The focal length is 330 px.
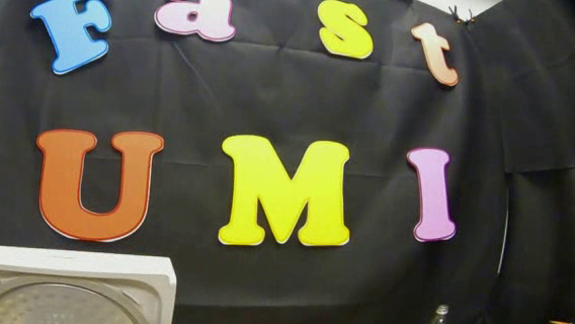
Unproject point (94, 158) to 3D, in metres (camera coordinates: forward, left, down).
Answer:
(0.641, 0.434, -0.016)

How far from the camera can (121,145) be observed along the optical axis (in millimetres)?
670

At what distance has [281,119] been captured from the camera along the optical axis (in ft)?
2.668

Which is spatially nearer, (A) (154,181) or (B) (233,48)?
(A) (154,181)

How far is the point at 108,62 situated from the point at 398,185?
83.5cm

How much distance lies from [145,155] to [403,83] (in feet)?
2.544

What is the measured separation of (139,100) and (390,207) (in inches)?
27.83

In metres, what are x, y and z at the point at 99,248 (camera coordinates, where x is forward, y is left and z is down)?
(0.600, 0.404, 0.220)

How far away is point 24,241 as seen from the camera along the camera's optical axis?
0.523m

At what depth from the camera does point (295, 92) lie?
0.836m

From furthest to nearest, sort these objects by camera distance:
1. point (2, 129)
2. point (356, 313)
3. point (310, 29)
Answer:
point (310, 29) → point (356, 313) → point (2, 129)

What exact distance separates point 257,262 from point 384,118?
55.1 cm

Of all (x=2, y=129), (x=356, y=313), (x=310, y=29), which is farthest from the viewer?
(x=310, y=29)

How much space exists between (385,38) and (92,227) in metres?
1.042

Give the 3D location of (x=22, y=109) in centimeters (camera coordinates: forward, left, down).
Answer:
(58.4, 61.9, -16.9)

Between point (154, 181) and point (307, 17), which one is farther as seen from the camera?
point (307, 17)

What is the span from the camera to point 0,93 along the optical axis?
55.4 centimetres

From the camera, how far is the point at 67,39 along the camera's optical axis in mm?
656

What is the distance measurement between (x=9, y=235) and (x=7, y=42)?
24.20 inches

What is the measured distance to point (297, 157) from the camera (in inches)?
31.65

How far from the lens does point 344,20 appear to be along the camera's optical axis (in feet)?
3.002

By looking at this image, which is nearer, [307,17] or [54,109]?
[54,109]

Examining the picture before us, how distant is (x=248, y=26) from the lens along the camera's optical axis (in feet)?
2.707
